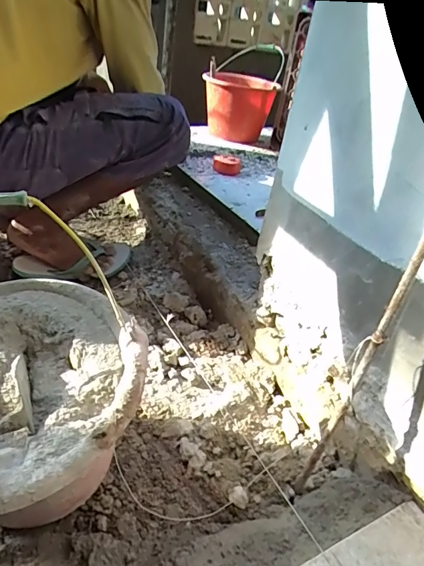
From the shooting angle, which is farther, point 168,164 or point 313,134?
point 168,164

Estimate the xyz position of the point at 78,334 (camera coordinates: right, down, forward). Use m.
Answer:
(-0.164, 0.063, 0.498)

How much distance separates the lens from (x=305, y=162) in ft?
1.887

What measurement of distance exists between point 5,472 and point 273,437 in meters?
0.411

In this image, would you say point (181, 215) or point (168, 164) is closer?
point (168, 164)

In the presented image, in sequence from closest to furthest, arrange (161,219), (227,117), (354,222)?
(354,222), (161,219), (227,117)

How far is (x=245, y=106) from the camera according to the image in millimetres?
1444

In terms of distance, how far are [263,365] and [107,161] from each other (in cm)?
49.3

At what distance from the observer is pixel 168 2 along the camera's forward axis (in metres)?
1.128

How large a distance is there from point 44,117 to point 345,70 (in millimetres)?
565

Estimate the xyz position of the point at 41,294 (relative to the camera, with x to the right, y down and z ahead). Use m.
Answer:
(-0.230, 0.016, 0.546)

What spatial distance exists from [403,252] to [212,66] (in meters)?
1.261

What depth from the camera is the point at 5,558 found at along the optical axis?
0.449 m

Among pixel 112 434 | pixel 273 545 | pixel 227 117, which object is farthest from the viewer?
pixel 227 117

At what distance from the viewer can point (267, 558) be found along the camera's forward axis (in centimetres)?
44.5

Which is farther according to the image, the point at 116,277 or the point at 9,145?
the point at 116,277

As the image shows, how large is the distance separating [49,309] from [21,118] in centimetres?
41.4

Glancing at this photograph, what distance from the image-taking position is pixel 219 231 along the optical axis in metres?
0.994

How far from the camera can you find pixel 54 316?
520mm

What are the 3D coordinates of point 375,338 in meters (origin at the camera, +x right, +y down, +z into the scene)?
(0.180, 0.061, 0.446)

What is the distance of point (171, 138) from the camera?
0.799 m

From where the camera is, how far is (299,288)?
0.638 meters

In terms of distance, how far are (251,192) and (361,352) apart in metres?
0.739
